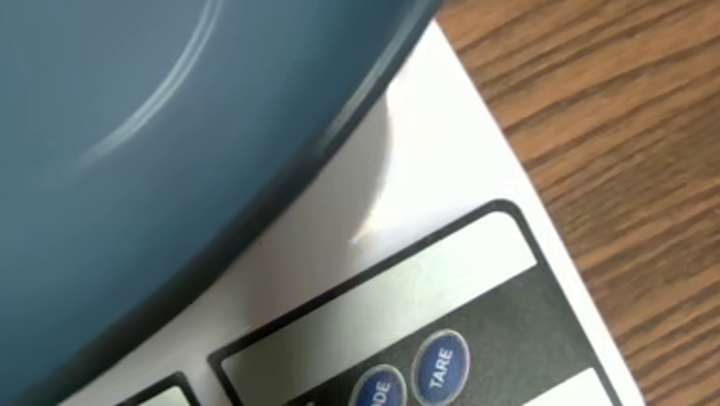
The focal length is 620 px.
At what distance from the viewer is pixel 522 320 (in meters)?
0.125

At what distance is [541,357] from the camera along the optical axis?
0.125m

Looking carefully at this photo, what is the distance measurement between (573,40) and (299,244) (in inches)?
3.42

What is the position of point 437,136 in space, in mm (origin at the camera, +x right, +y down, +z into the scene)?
(15, -13, 126)

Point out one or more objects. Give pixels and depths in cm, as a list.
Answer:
- TARE button [443, 369]: 12.3 cm
- MODE button [375, 403]: 12.1 cm

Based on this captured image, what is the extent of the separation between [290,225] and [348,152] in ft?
0.062

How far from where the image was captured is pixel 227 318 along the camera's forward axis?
0.119 m

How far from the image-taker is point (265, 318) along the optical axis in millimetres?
119

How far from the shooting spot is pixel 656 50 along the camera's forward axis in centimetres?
15.5

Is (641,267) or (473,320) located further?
(641,267)

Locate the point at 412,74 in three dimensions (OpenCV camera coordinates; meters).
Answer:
(0.011, -0.026, 0.127)

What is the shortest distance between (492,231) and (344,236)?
0.030 meters

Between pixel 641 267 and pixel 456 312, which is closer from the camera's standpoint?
pixel 456 312

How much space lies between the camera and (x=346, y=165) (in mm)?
123

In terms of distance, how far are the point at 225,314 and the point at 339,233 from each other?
2.7 cm

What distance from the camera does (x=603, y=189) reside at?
0.150 metres

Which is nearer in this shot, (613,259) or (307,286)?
(307,286)

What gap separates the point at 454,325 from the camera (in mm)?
124
